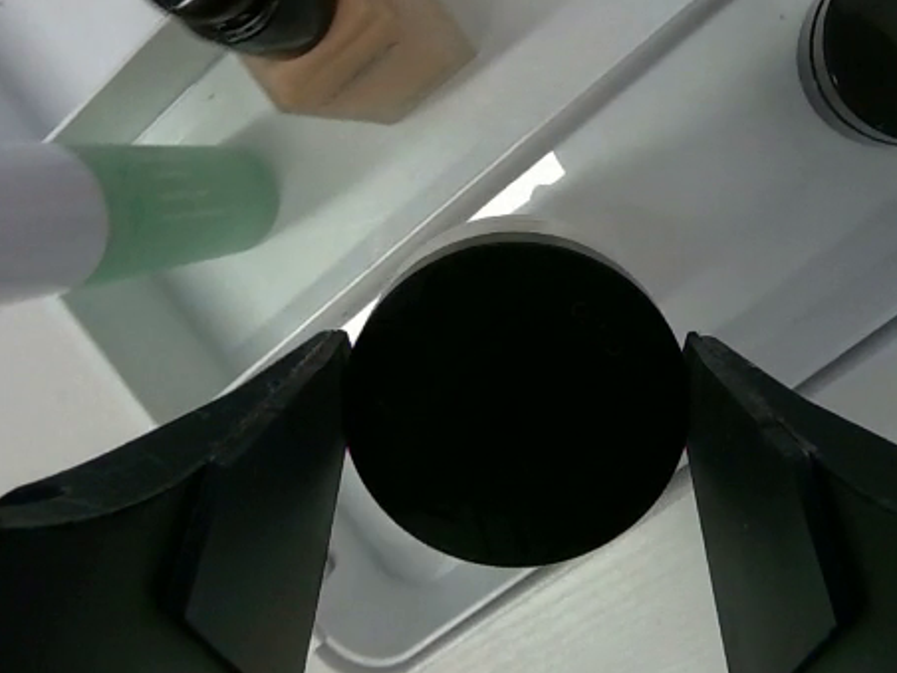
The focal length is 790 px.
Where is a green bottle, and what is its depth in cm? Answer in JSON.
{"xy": [165, 217], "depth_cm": 17.1}
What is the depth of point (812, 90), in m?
0.185
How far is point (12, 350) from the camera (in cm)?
24.7
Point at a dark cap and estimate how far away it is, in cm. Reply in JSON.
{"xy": [314, 4], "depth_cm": 13.6}
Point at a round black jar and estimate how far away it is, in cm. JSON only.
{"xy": [518, 402], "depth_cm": 13.4}
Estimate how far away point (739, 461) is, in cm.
10.8
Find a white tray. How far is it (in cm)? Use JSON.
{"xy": [681, 48], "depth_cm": 19.9}
